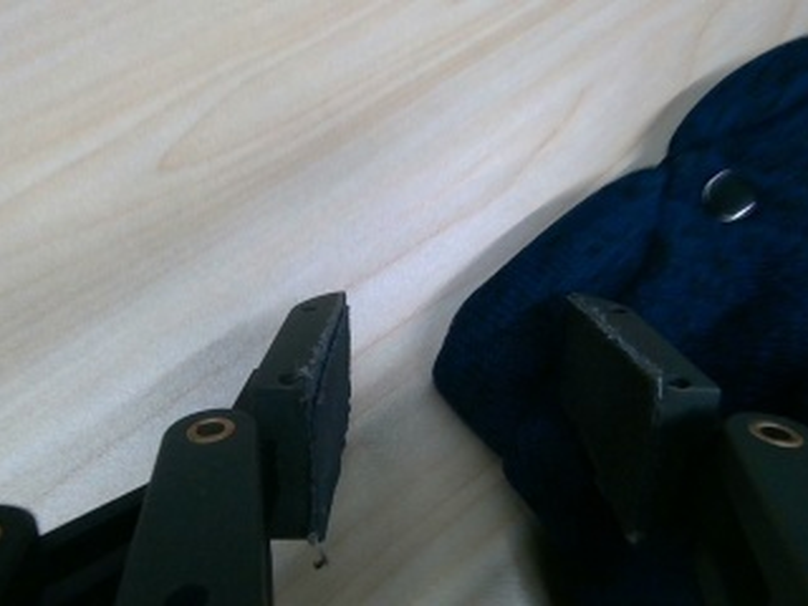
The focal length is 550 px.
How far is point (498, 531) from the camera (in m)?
0.113
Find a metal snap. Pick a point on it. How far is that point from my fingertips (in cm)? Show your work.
Where the fingertips would meet: pixel (455, 339), depth ≈ 11.4 cm
Metal snap: pixel (728, 195), depth ≈ 11.5 cm
Forward = object depth - fingertip depth = 11.5 - 11.4 = 0.1 cm
Right of the fingertips ≈ 5.8 cm
Down from the fingertips ≈ -3.0 cm
Total distance = √(forward² + right² + down²) = √(0.1² + 5.8² + (-3.0)²) = 6.5 cm
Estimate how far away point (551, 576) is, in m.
0.111
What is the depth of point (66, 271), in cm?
12.1
